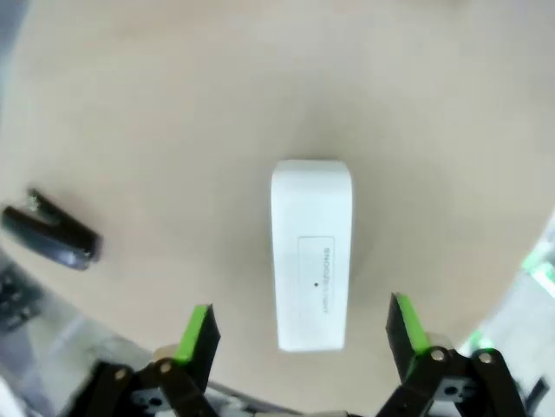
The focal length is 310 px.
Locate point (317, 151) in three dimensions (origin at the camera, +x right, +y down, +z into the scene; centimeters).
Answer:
(2.7, -5.7, 23.9)

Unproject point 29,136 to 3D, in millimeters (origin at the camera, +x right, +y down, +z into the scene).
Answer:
(-281, -96, 254)

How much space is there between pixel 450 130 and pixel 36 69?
15.94 inches

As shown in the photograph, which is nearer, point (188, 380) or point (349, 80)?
point (188, 380)

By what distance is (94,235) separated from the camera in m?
0.288

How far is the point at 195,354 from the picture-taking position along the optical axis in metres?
0.105

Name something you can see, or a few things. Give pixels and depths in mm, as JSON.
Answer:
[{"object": "box", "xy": [311, 252], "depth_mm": 187}]

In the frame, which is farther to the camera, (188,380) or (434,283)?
(434,283)

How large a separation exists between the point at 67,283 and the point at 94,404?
1.076ft

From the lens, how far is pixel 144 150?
0.251m

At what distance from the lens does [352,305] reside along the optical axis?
0.939 ft

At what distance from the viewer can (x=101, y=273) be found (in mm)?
306

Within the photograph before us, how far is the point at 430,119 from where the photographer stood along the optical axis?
0.219 metres

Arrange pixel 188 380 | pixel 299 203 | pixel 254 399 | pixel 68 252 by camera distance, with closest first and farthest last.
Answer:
pixel 188 380 → pixel 299 203 → pixel 68 252 → pixel 254 399

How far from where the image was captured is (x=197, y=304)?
0.305 meters

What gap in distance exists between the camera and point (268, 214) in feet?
0.859

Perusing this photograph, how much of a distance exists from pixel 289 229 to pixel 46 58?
305 millimetres

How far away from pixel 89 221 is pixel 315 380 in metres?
0.304
